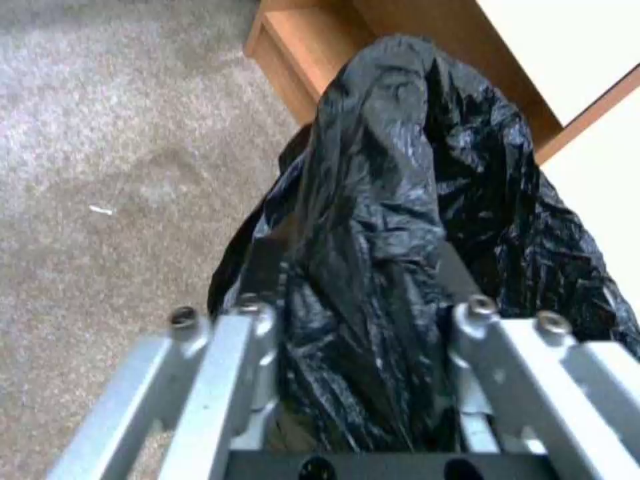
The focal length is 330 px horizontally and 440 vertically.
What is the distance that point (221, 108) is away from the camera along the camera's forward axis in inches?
18.42

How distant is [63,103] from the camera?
34.6 centimetres

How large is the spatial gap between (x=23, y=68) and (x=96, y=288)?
0.201 meters

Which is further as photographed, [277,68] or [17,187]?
[277,68]

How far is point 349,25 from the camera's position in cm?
65.1

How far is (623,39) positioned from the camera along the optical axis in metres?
0.304

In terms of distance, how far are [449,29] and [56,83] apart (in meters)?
0.640

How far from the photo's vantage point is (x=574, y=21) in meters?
0.318

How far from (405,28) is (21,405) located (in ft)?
2.392

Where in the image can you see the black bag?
(387,221)

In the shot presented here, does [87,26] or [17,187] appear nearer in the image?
[17,187]

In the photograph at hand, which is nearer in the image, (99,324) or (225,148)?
(99,324)

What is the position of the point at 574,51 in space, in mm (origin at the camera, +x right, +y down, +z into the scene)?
(258, -141, 326)

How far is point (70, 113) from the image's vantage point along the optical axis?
0.346 m

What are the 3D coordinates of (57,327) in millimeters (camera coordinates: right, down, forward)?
(-219, 56, 271)

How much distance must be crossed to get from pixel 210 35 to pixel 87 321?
1.235 ft

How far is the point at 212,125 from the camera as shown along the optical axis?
0.446 meters

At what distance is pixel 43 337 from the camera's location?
0.264m
